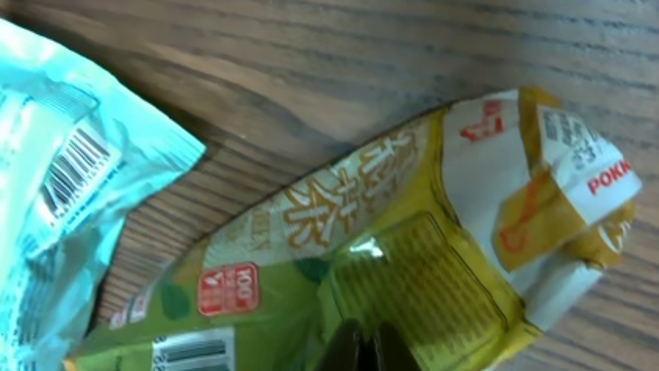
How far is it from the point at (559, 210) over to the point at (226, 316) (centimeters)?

about 7.6 cm

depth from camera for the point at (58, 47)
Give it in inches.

about 6.1 in

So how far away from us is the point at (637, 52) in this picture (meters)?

about 0.122 m

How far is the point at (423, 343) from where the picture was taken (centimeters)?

about 10.0 cm

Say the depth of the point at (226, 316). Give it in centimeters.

about 11.9 cm

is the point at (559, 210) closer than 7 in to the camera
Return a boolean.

true

